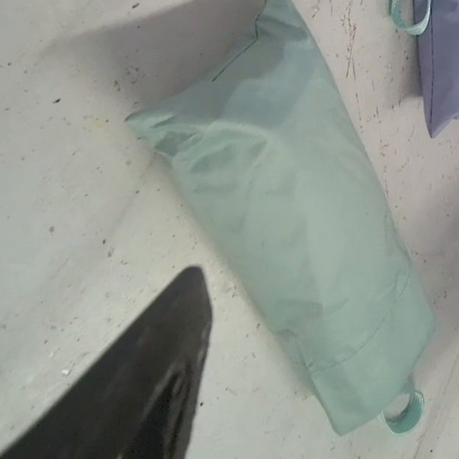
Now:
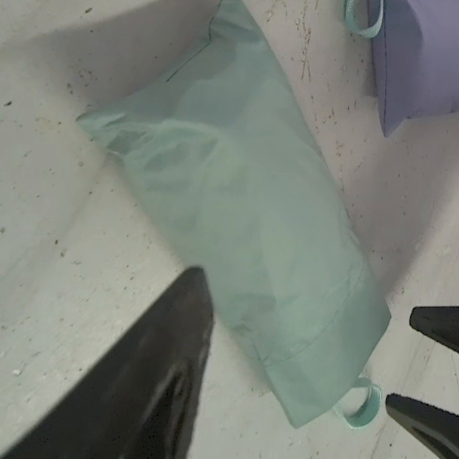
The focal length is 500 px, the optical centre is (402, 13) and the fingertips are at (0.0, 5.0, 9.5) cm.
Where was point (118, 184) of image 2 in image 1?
[165, 184]
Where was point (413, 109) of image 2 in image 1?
out of view
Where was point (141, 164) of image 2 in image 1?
[188, 166]
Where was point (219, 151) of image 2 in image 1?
[267, 153]
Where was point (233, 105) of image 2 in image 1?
[281, 105]
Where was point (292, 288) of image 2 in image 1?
[339, 294]
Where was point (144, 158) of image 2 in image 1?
[192, 159]
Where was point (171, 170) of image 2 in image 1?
[219, 172]
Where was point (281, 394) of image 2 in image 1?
[325, 400]
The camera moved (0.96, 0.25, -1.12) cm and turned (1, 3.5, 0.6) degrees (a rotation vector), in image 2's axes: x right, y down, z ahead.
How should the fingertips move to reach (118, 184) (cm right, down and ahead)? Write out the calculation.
In image 1: (165, 184)
Lens distortion: small
With the camera's turn undone = (165, 184) rotated by (-1, -3.5, -0.6) degrees = (127, 202)
Shift in y = 202 - 184 = 18 px
Pixels from centre = 202 - 13 = 189 px
Depth = (focal length · move down - pixels from centre · move ahead) / shift = (500 · 0.25 - 189 · (-1.12)) / 18 = (125 - (-211.68)) / 18 = 336.68 / 18 = 18.7 cm
Right of the camera ≈ -10.6 cm
Down from the camera ≈ 6.0 cm
Offset = (right, down, depth) - fingertips = (-10.6, 6.0, 18.7) - (0.0, 5.0, 9.5) = (-10.6, 1.0, 9.2) cm
Would closing now pinch that exact spot? no
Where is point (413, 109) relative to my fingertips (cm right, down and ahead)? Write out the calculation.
In image 1: out of view, so can't triangulate
Estimated depth ≈ 28.0 cm
Right of the camera ≈ 0.6 cm
Down from the camera ≈ 5.1 cm
Offset = (right, down, depth) - fingertips = (0.6, 5.1, 28.0) - (0.0, 5.0, 9.5) = (0.6, 0.1, 18.5) cm
Would closing now pinch that exact spot? no
